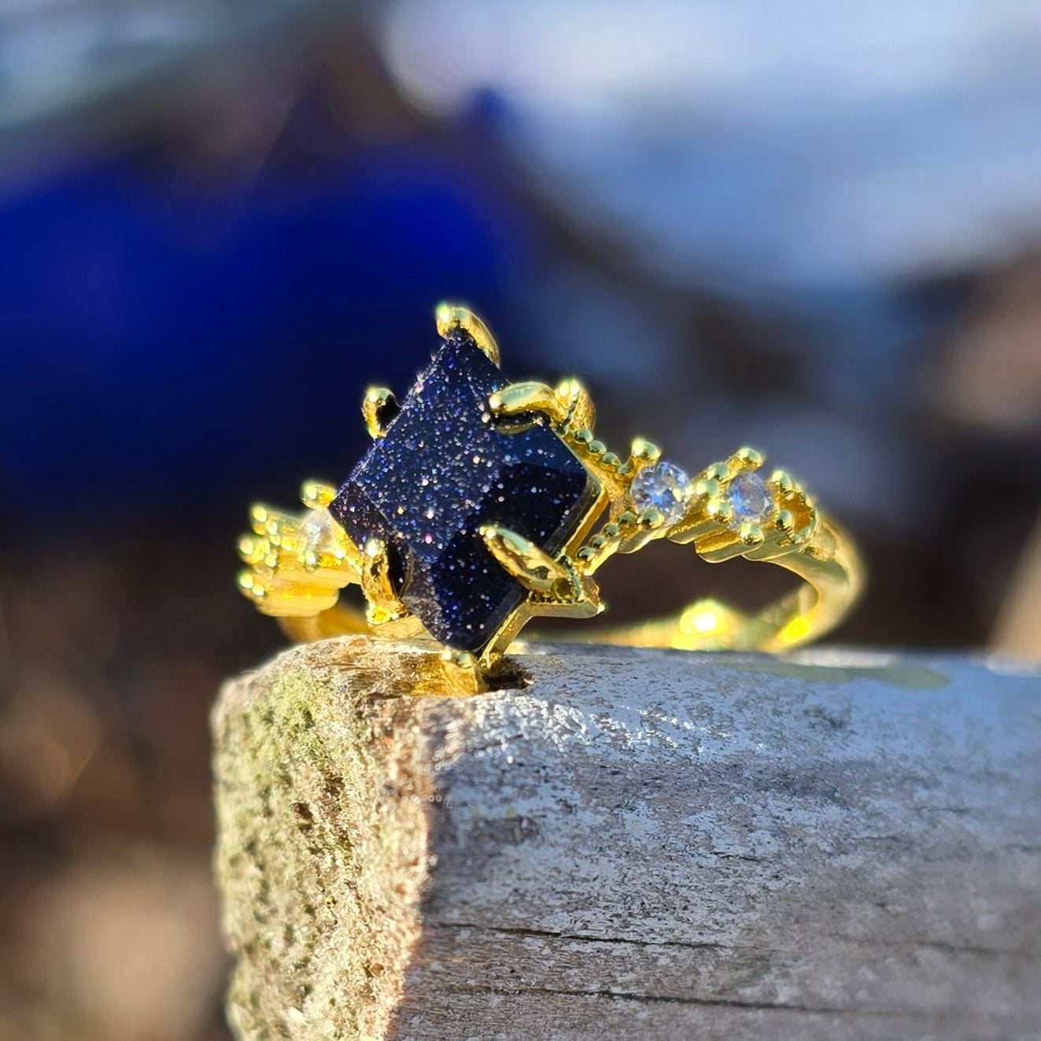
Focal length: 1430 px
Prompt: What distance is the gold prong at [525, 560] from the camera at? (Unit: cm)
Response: 4.4 cm

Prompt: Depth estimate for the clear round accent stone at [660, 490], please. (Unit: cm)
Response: 4.8 cm

